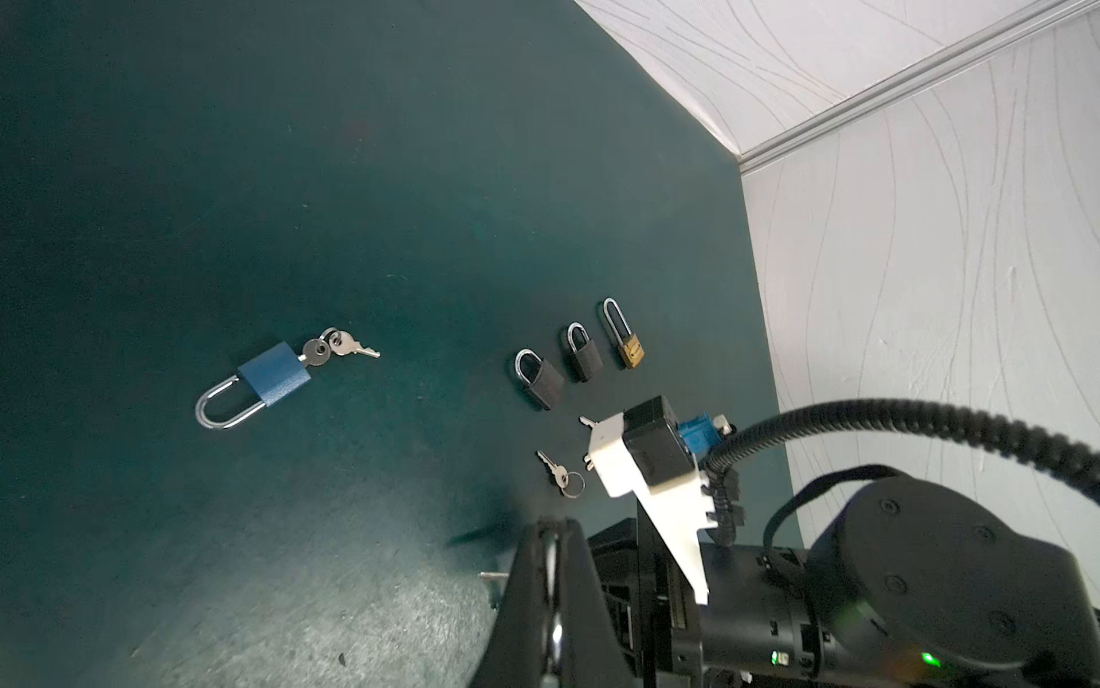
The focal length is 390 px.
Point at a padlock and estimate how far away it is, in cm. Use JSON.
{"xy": [632, 352], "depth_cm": 41.0}
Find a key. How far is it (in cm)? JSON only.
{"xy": [341, 342], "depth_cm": 23.4}
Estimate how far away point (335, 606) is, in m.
0.210
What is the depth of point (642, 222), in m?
0.498
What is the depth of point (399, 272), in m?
0.269
